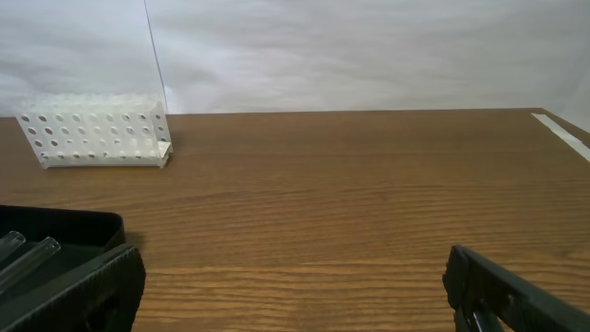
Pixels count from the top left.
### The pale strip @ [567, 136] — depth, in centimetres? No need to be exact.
55 centimetres

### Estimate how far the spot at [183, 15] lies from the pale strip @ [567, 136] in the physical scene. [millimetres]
703 millimetres

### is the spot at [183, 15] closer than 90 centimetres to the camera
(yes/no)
yes

